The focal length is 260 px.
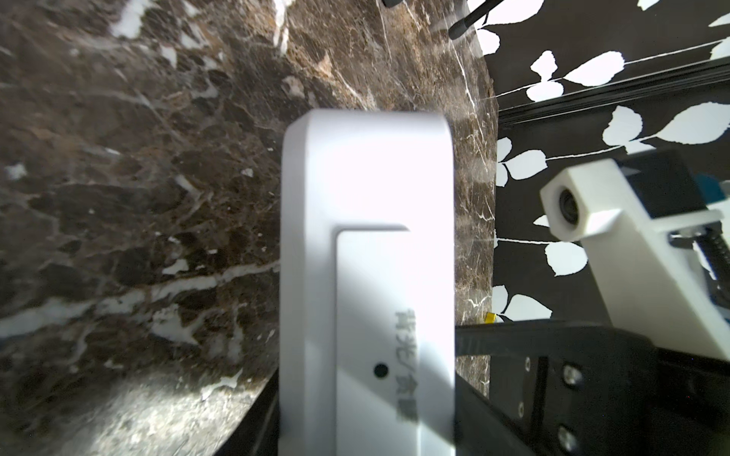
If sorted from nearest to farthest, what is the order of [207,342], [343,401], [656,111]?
[343,401], [207,342], [656,111]

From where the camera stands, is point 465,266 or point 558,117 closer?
point 465,266

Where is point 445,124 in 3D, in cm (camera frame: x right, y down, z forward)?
(2.4, -2.5, 7.0)

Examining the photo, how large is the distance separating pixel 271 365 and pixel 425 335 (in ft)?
0.355

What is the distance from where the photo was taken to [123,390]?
0.092m

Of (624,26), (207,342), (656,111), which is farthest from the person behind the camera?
(656,111)

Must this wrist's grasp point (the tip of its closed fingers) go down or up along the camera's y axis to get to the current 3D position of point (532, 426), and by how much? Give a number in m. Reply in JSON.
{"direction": "down", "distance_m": 0.037}

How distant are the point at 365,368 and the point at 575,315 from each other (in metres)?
0.715

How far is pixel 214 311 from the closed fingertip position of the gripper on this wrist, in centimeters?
7.0

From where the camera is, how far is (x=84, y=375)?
84 mm

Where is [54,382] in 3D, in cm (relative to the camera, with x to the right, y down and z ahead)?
(-9.4, 4.7, 7.9)

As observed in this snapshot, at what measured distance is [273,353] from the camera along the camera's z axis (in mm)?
140

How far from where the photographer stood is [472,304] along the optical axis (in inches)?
18.43

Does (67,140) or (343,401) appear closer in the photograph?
(343,401)

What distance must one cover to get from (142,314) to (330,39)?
0.183 m

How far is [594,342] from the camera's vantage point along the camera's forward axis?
97mm

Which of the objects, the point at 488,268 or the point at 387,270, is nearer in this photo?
the point at 387,270

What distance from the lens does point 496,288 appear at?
0.658m

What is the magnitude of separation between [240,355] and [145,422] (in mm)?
38

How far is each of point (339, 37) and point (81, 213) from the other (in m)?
0.176

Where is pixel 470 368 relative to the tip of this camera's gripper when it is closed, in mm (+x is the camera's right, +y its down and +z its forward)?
(200, 195, 360)

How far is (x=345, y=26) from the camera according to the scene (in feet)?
0.624

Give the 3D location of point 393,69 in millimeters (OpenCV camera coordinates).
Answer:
(34, -137, 246)

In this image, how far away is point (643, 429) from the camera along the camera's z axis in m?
0.090

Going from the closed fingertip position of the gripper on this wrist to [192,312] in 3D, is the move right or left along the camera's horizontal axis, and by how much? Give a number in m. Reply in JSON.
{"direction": "left", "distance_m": 0.071}

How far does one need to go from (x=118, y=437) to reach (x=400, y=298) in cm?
11.3

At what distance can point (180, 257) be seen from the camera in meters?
0.106
